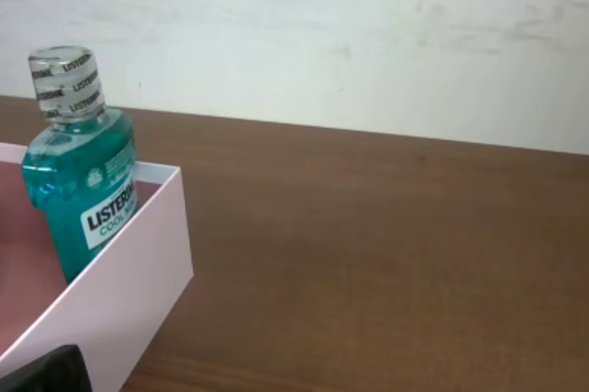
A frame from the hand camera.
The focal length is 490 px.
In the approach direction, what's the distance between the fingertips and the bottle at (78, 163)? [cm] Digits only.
16.7
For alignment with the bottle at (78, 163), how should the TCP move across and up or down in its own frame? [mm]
left by 131, then down by 22
